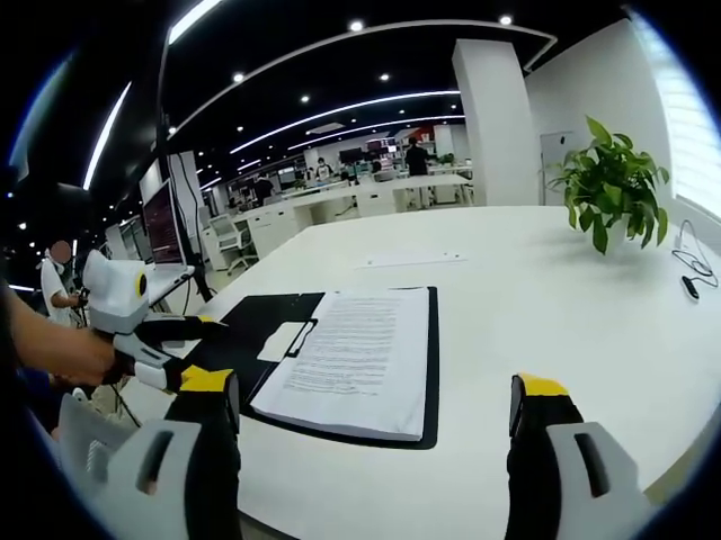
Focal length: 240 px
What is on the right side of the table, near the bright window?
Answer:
A leafy green potted plant
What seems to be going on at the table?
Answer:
Someone seems to be using hand-held grippers to handle an open black folder.
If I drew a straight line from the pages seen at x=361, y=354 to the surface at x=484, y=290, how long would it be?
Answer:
260 mm
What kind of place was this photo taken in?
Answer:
It looks like a large open-plan office with white desks and a dark ceiling.
